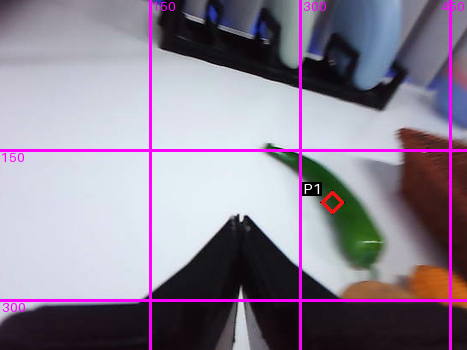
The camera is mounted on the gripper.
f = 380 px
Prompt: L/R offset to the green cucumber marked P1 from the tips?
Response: 8 centimetres right

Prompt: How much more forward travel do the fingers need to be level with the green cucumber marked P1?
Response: 19 centimetres

